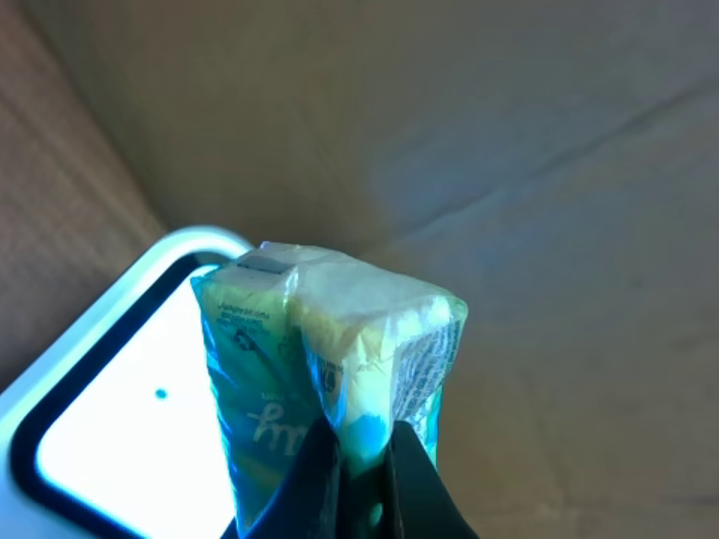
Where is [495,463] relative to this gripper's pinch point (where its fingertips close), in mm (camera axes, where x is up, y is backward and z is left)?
(-55, -126, -59)

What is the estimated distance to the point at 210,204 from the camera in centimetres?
25.0

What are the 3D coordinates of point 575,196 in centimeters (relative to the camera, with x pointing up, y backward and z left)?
(2.4, -15.9, -7.2)

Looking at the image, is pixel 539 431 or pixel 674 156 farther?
pixel 539 431

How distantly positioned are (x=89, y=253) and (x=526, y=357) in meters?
0.194

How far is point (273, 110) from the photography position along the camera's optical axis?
0.211 metres

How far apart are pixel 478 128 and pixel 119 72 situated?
188 mm

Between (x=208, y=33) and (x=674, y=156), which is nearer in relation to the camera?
(x=674, y=156)

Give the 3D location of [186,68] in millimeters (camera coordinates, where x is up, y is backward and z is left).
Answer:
(94, -227, 80)

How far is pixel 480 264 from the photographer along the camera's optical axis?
0.187m

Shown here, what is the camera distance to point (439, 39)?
0.538 ft

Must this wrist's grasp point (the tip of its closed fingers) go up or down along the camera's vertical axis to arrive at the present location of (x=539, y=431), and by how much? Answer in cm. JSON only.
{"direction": "down", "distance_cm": 3.4}

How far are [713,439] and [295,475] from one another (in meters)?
0.168

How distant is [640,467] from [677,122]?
0.131m

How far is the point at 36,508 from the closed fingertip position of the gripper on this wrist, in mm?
90

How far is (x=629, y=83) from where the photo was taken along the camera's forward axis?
13.9 centimetres

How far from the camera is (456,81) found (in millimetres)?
166

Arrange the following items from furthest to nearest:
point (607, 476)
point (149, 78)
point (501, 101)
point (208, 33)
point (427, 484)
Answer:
point (149, 78), point (208, 33), point (607, 476), point (501, 101), point (427, 484)

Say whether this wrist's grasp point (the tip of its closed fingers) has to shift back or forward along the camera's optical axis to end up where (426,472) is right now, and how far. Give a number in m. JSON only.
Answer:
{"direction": "back", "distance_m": 0.026}

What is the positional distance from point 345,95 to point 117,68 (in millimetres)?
134

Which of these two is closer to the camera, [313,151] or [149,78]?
[313,151]

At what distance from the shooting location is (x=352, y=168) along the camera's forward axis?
201 millimetres

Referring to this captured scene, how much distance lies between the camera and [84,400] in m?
0.134

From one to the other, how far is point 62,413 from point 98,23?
0.679ft

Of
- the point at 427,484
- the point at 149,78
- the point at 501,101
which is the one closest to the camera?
the point at 427,484

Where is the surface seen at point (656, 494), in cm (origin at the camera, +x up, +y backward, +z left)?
(-8.8, -18.5, -11.7)

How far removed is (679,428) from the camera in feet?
0.560
